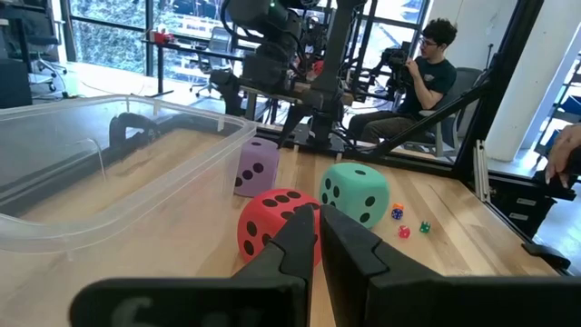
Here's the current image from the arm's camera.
Operator: If this image is rotated 90 degrees counterclockwise, would the cyan die at <354, 191> end up above or below the gripper?
Robot: above
Operator: The arm sets a ruler down so it separates the red die at <270, 208> from the pink die at <404, 232>. Which side of the ruler is the red die at <270, 208> on in the image, right or left?
Robot: left
Operator: Once the image is turned upside down by a half-turn rotation, is the pink die at <404, 232> on the right or left of the red die at <270, 208>?
Robot: left
